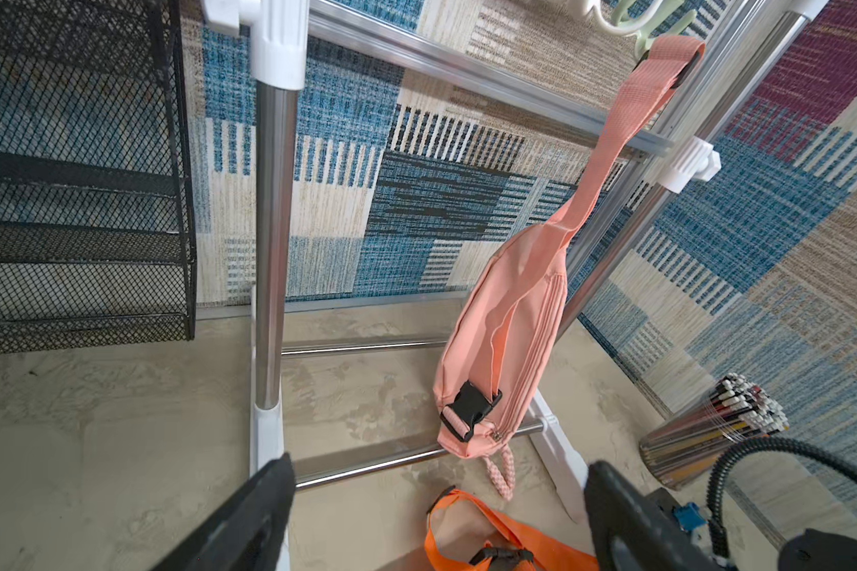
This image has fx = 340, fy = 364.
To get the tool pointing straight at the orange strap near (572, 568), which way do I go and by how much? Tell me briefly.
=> 0.156 m right and 0.378 m down, then it's aligned.
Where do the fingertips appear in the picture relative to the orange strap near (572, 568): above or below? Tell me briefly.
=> In the picture, the fingertips are above the orange strap near (572, 568).
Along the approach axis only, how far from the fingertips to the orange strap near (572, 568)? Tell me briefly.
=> Around 0.160 m forward.
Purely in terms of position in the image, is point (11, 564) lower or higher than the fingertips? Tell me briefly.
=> In the image, point (11, 564) appears lower than the fingertips.
